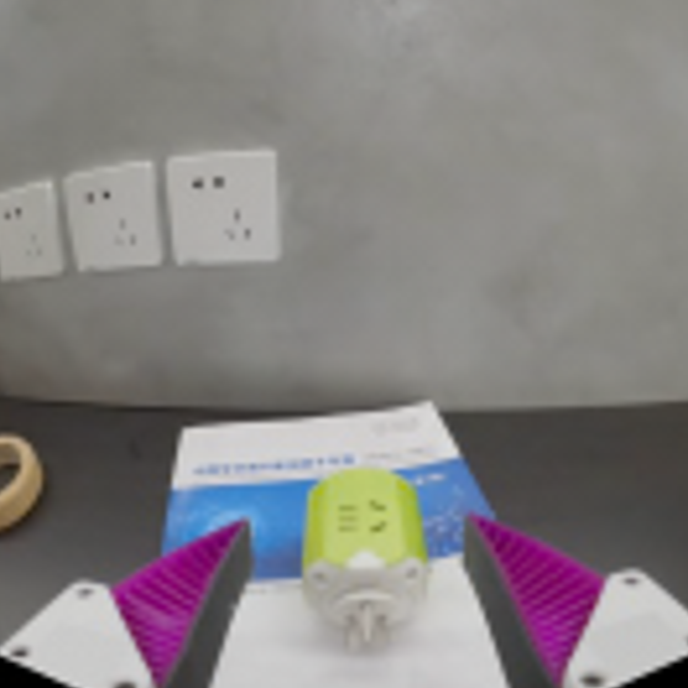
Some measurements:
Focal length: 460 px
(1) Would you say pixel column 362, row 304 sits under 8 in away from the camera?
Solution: no
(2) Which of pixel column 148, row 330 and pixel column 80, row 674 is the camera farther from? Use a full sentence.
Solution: Of the pair pixel column 148, row 330 and pixel column 80, row 674, the one farther out is pixel column 148, row 330.
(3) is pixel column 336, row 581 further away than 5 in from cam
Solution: yes
